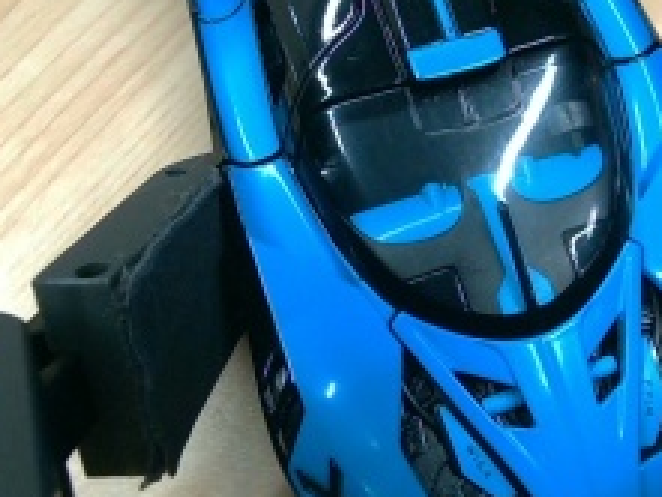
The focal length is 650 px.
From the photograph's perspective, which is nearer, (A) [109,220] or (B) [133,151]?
(A) [109,220]

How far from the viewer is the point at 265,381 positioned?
0.252ft

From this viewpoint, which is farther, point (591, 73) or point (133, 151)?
point (133, 151)

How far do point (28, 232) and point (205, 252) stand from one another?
0.047 m

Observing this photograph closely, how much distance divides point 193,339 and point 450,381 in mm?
30

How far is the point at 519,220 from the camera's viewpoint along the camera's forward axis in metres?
0.069

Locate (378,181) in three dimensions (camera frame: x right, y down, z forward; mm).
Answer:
(6, -8, 72)

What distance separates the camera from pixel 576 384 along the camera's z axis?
66mm

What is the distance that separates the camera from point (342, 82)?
0.243 feet

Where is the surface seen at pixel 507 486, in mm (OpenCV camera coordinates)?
(18, 25, 67)

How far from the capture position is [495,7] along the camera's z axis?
0.237 ft

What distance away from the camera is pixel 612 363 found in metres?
0.067

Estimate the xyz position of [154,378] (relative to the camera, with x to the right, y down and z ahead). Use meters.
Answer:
(-0.017, 0.013, 0.071)

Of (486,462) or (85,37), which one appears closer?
(486,462)

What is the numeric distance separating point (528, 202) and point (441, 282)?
0.013 meters

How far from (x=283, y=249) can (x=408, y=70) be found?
0.98 inches

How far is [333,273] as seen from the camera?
0.073m

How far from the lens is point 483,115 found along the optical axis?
0.071m

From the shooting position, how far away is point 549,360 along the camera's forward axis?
0.067m

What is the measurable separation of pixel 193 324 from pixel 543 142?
4.5 centimetres

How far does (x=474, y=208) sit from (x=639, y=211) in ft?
0.065
